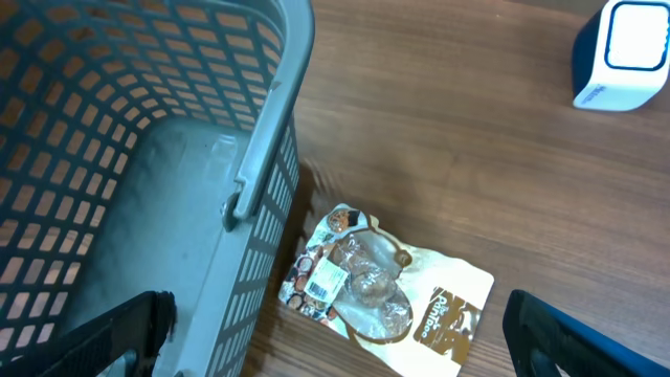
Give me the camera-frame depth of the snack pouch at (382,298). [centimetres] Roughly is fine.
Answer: 41 centimetres.
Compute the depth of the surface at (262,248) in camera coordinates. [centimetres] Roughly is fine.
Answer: 31 centimetres.
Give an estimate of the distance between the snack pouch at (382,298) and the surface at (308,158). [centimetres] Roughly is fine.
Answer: 22 centimetres.
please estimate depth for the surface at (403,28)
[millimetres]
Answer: 539 millimetres.
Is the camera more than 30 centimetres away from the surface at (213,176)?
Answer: Yep.
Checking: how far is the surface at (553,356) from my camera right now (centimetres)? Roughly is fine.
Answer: 8 centimetres.
